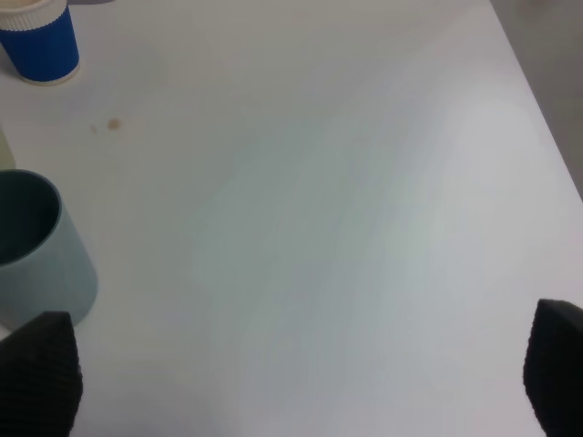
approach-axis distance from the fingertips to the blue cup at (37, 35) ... 38.9 cm
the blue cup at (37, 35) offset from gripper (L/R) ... 21.3 cm left
